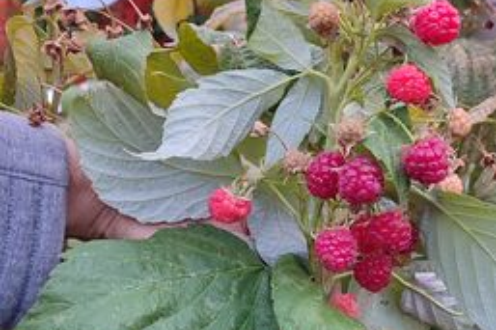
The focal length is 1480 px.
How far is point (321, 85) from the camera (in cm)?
67.8
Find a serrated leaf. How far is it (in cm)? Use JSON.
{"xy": [161, 298], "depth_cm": 66.1}
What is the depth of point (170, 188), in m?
0.714
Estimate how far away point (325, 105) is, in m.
0.682
